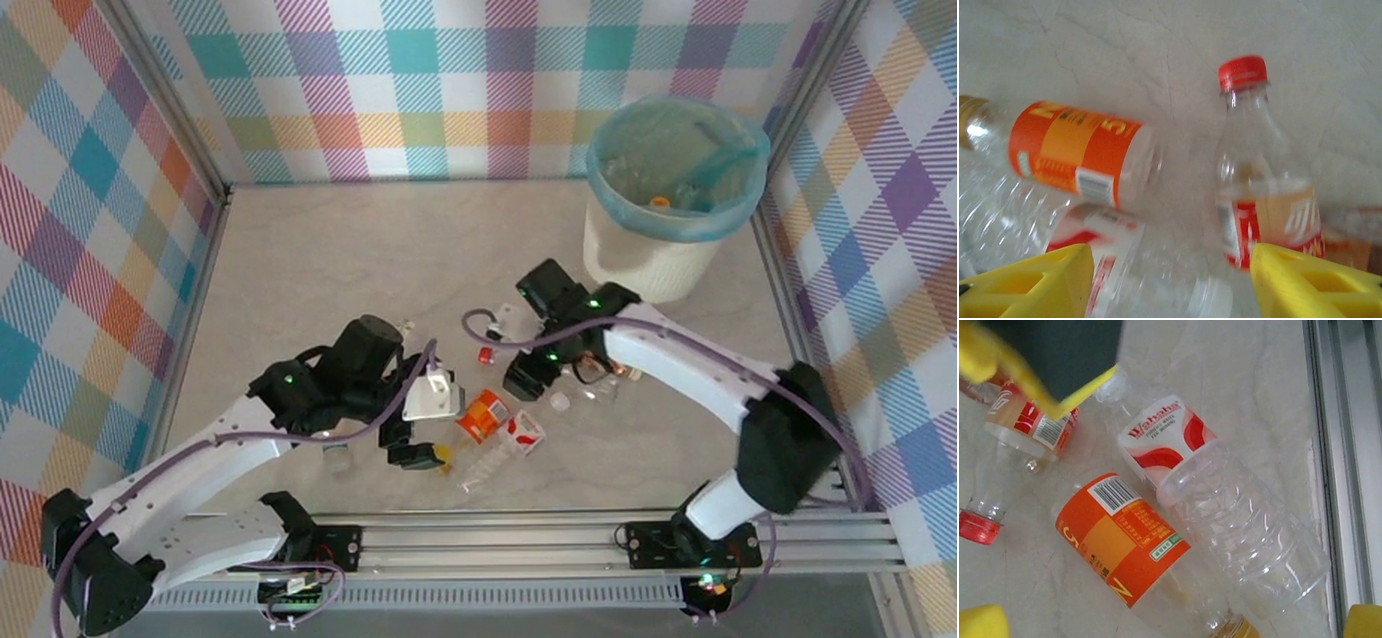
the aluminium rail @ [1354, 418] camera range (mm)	274
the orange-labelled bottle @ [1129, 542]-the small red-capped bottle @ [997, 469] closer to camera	orange-labelled bottle
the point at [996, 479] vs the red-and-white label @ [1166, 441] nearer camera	red-and-white label @ [1166, 441]
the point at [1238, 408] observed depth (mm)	293
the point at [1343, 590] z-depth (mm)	233
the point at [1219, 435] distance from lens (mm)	286
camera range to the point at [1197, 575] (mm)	226
